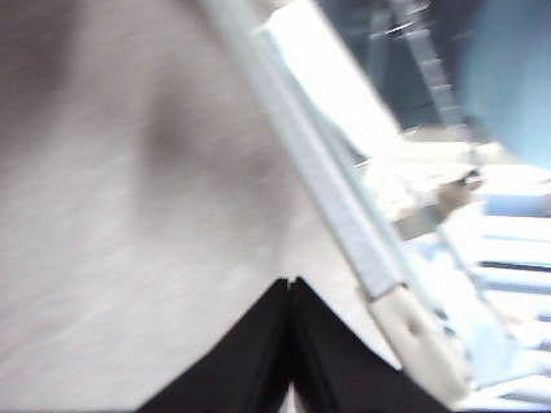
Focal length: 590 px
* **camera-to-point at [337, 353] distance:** 3.8 in
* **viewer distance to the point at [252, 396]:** 3.3 in
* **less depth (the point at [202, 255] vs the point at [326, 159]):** The point at [326, 159]
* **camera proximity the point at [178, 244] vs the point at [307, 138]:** The point at [307, 138]
